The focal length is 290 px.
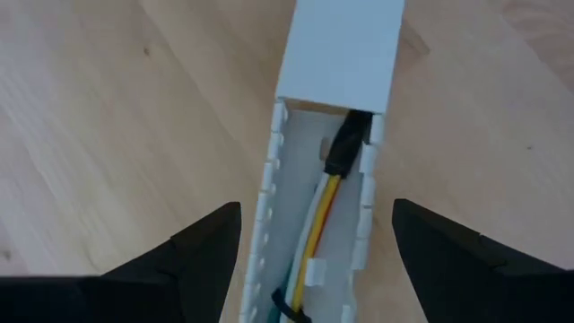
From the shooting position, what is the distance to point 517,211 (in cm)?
15.8

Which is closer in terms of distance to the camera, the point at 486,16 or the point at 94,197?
the point at 486,16

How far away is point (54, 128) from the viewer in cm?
20.2

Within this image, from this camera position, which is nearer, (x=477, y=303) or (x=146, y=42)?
(x=477, y=303)

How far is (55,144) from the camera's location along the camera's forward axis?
0.20 meters

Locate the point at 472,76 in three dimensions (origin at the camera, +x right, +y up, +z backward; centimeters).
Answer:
(10.6, 5.1, -16.7)

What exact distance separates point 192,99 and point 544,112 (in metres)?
0.21

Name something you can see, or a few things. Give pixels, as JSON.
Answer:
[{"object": "cables", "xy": [325, 208]}]

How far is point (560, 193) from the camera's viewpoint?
15.6 centimetres

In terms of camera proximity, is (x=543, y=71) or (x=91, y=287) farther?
(x=543, y=71)

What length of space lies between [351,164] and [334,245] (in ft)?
0.15

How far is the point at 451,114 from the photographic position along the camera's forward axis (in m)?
0.17

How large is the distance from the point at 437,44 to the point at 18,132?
0.944ft

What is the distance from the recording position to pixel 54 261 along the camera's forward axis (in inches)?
7.70

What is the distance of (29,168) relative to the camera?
202 millimetres

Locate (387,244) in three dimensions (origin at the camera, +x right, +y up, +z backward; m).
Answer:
(0.056, -0.046, -0.166)

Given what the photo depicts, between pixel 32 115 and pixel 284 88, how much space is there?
195mm

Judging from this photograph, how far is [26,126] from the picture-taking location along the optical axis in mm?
205
